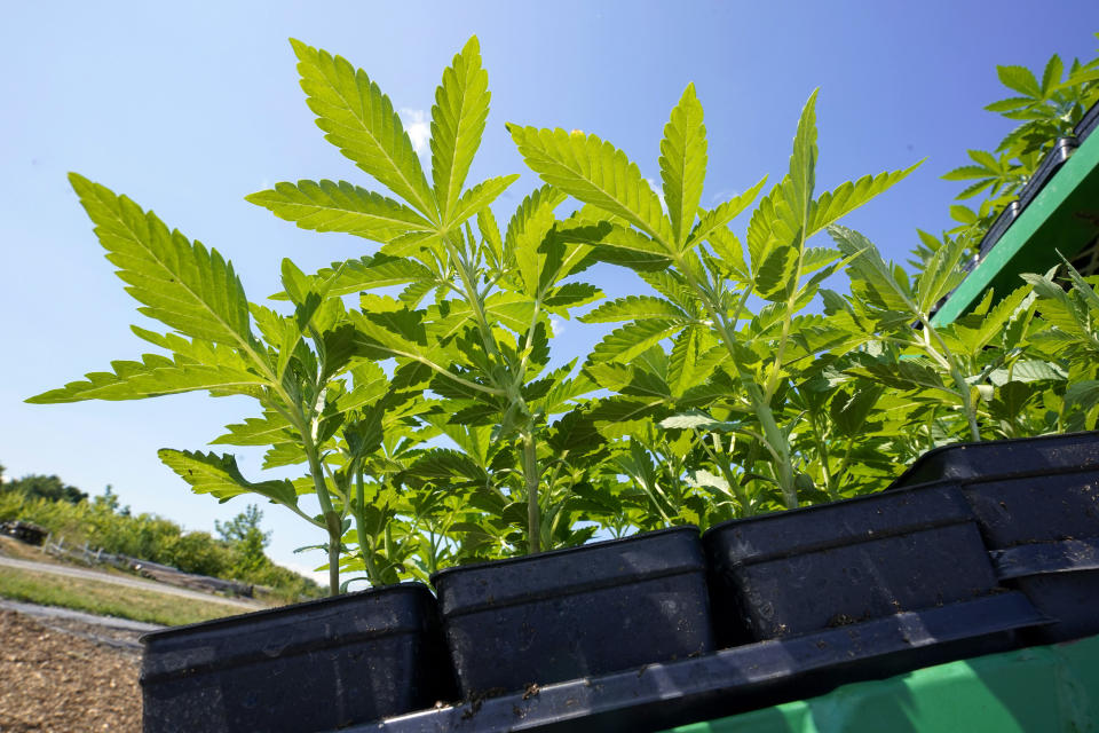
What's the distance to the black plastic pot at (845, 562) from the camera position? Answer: 24 centimetres
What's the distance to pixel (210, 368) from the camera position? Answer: 27 centimetres
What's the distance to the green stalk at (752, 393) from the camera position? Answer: 28 centimetres
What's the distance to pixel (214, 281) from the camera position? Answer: 26 centimetres
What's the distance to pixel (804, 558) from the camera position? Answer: 24 centimetres
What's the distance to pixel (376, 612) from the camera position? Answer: 24 centimetres
